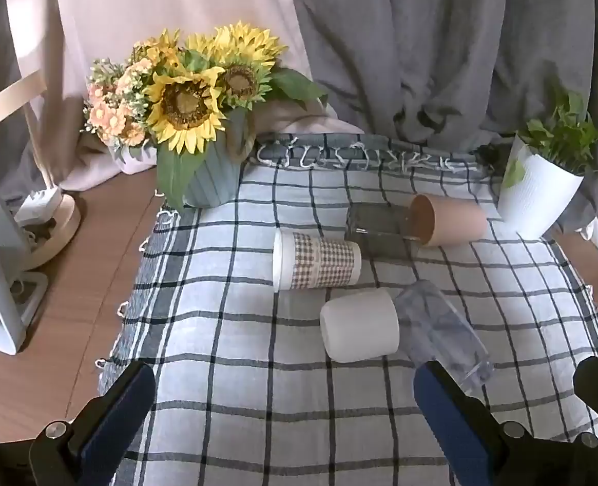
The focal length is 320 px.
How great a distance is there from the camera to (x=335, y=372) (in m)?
0.295

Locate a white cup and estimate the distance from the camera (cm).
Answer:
(360, 325), 27.2 cm

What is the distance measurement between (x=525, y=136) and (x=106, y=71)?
1.842 feet

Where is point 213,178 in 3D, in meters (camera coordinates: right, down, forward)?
(-0.122, -0.095, 0.441)

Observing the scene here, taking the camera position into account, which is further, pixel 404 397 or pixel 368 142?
pixel 368 142

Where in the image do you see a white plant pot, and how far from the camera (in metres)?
[540,193], 0.388 metres

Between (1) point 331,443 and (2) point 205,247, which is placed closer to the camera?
(1) point 331,443

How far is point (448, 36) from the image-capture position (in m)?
0.399

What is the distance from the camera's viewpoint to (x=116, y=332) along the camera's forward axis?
0.322 meters

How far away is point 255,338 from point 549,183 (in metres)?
0.478

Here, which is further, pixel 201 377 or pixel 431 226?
pixel 431 226

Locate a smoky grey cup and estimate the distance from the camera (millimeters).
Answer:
(378,229), 447 millimeters

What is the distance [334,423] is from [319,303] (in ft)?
0.455

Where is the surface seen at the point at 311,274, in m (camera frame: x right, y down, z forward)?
(0.013, 0.034, 0.333)

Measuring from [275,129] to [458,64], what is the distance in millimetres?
347

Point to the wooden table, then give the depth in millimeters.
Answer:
(103, 244), 431 millimeters

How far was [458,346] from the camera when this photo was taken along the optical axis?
0.826 ft

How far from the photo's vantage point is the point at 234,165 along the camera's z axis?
456 millimetres

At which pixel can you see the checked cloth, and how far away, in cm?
(288, 429), 25.3 cm

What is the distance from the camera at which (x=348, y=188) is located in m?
0.519

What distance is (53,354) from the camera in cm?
29.2

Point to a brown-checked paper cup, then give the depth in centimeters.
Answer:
(316, 259), 33.2 centimeters

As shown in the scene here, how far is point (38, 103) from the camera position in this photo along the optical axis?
0.402m
